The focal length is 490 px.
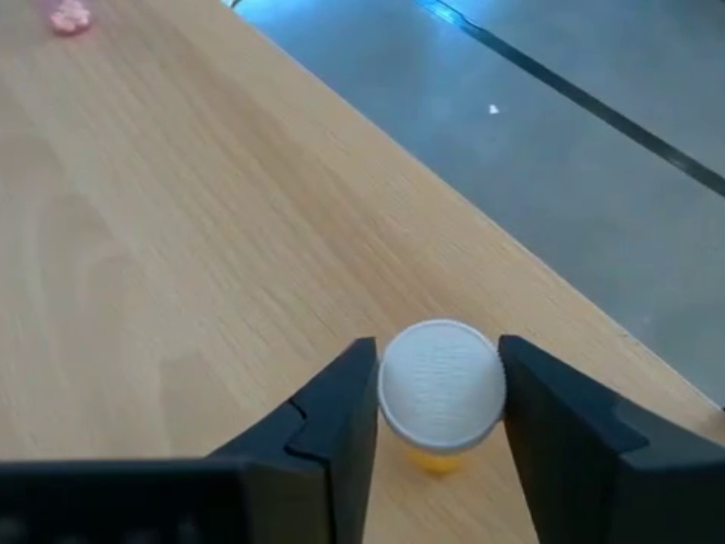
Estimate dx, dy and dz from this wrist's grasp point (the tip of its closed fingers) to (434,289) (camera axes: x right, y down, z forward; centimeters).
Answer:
(0.8, -1.2, 6.8)

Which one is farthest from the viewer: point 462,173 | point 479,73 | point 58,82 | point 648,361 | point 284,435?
point 479,73

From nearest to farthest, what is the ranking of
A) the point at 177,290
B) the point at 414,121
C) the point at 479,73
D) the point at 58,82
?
the point at 177,290 < the point at 58,82 < the point at 414,121 < the point at 479,73

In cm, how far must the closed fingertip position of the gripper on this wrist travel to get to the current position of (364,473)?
3.3

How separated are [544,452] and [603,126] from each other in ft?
5.734

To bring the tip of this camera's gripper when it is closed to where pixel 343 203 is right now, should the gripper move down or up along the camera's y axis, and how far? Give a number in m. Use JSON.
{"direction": "up", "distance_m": 0.046}

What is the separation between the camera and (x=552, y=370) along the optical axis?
84 millimetres

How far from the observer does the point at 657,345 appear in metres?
1.172

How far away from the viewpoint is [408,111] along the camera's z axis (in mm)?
1626

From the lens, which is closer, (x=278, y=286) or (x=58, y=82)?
(x=278, y=286)

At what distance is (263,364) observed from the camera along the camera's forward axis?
0.540 feet

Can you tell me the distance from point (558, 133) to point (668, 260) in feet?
1.753

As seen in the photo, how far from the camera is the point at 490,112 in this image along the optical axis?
161.3cm

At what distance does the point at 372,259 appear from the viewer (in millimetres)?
184

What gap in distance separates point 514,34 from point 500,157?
65.1cm

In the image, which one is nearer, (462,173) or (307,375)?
(307,375)

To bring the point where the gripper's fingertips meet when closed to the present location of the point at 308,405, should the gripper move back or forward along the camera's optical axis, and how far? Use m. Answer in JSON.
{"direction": "back", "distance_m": 0.034}

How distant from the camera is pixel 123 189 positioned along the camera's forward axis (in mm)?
206

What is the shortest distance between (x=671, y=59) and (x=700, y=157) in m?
0.493

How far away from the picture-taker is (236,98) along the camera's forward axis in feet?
0.761

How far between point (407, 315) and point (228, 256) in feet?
0.231

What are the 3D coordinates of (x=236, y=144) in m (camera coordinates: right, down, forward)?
(-0.054, -0.055, 0.217)

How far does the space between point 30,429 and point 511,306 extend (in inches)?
6.31

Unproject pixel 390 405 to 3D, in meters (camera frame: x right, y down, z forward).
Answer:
(0.006, 0.026, 0.094)

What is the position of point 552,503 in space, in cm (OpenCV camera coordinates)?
(3.0, 3.7, 7.5)

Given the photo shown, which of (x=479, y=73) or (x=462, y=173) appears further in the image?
(x=479, y=73)

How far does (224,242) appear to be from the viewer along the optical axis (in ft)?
0.625
